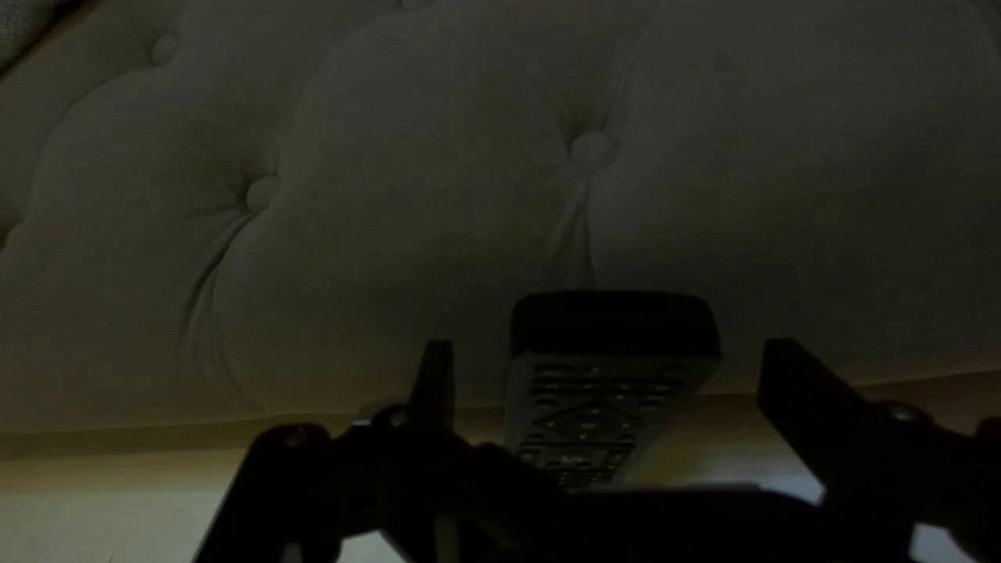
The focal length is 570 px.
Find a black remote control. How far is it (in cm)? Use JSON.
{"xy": [613, 349], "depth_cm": 14.2}
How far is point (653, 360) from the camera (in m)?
0.14
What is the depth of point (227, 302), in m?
0.25
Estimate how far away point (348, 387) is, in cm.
24.1
